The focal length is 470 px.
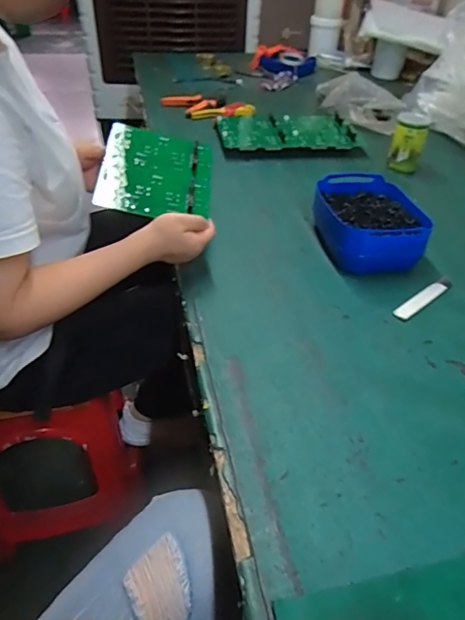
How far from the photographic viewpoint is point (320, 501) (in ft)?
1.499

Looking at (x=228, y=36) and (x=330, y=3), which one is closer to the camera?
(x=330, y=3)

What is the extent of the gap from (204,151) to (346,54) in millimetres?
1204

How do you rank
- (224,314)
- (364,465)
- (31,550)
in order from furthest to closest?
(31,550) → (224,314) → (364,465)

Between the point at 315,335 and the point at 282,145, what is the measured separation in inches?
23.35

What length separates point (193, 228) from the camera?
663 millimetres

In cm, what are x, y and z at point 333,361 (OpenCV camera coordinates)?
(12.9, 6.6, 60.1)

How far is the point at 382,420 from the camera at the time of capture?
1.742 ft

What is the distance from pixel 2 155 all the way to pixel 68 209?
0.565 feet

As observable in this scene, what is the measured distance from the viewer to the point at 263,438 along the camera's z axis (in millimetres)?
506

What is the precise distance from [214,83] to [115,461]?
1.157 m

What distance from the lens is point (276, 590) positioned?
0.393m

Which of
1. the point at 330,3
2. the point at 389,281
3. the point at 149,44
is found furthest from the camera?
the point at 149,44

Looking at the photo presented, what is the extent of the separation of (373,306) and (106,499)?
28.45 inches

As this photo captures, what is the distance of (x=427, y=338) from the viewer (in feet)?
2.089

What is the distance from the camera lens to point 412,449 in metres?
0.505

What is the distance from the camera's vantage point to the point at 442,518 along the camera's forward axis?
44.9cm

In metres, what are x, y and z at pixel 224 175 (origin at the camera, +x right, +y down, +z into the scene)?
(-0.016, -0.280, 0.984)

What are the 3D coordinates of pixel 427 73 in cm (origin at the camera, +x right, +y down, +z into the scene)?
(51.7, -62.9, 125.4)

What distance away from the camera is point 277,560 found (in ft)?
1.350

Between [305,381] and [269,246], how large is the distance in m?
0.283

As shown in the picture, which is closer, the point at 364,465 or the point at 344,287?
the point at 364,465

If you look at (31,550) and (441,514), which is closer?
(441,514)
